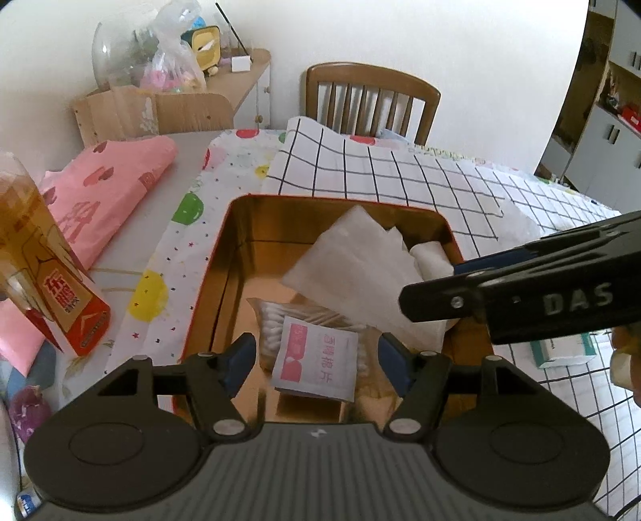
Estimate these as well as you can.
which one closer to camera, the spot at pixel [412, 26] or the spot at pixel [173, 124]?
spot at pixel [173, 124]
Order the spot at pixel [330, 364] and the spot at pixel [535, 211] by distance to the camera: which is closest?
spot at pixel [330, 364]
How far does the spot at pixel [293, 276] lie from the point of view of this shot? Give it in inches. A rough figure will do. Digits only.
9
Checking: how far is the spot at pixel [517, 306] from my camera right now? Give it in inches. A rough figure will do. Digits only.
3
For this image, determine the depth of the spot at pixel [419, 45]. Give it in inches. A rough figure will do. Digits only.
32
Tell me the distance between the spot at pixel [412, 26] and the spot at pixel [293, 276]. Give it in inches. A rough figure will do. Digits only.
42
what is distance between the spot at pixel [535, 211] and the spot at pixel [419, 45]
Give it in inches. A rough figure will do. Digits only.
33
